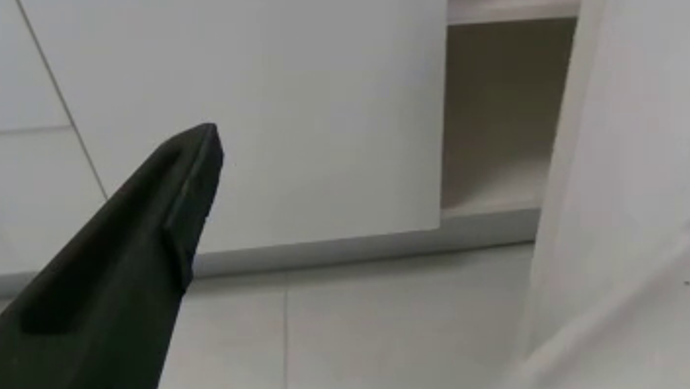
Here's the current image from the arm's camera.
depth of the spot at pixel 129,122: 691 millimeters
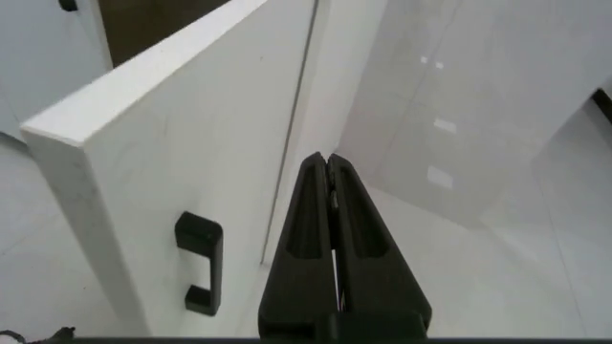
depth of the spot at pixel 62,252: 835 millimeters
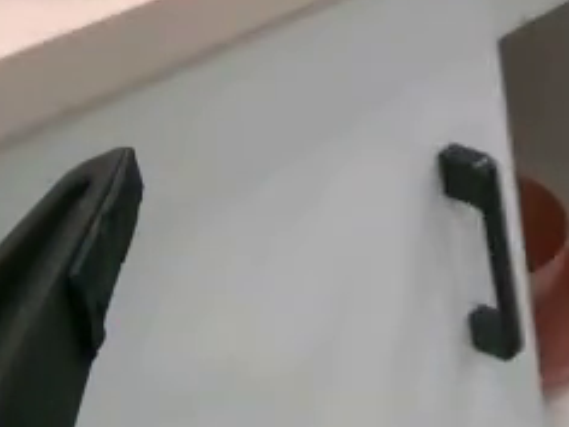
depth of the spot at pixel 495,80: 325 millimeters
